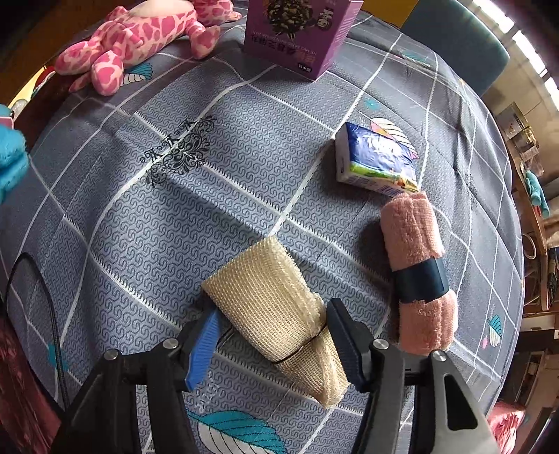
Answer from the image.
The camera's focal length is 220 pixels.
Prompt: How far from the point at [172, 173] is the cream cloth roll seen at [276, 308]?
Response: 0.115 m

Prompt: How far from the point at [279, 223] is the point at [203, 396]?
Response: 0.127 m

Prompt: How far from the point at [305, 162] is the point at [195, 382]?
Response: 0.161 m

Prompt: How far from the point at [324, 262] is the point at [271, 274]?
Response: 0.050 m

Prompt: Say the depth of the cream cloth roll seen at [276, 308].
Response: 0.104 m

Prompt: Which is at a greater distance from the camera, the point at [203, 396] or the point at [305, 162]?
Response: the point at [305, 162]

